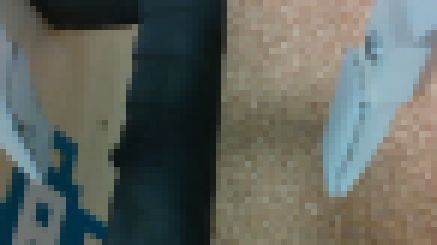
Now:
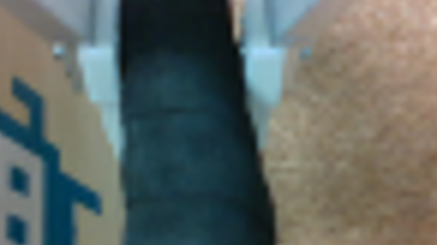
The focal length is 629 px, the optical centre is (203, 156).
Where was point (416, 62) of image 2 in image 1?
out of view
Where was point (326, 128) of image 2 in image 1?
out of view
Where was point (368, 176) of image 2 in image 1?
out of view
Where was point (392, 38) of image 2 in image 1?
out of view
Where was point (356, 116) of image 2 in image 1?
out of view
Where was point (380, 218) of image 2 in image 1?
out of view
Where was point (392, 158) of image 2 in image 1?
out of view
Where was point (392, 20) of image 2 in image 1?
out of view
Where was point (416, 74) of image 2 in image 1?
out of view
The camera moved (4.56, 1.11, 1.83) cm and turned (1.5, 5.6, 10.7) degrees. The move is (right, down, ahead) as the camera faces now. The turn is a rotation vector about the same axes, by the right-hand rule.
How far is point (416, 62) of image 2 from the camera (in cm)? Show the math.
Match in image 1: out of view, so can't triangulate
Depth by eye: about 28.3 cm
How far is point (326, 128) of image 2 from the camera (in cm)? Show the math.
Match in image 1: out of view, so can't triangulate
Depth by eye: about 28.4 cm
